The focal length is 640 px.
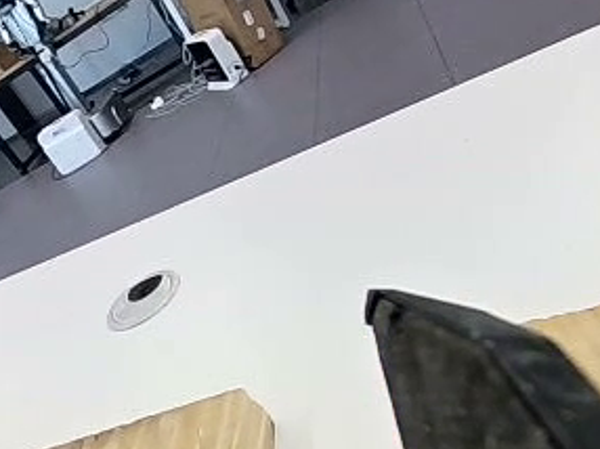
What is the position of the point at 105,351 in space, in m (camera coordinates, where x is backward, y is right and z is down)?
(-0.405, -0.128, 0.085)

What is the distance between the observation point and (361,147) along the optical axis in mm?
447

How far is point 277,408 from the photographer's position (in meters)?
0.275

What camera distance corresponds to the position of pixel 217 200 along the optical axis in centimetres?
49.5

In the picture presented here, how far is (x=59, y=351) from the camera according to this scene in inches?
17.16

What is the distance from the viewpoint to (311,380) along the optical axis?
0.921 feet

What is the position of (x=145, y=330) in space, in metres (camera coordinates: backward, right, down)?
(-0.401, -0.099, 0.069)

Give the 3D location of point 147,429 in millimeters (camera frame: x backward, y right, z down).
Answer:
(-256, -63, 85)

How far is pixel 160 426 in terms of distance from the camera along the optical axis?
0.835 feet

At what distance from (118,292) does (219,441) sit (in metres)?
0.249

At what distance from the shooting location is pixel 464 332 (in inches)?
3.08

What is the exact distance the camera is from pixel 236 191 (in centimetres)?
48.8

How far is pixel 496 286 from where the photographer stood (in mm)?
289
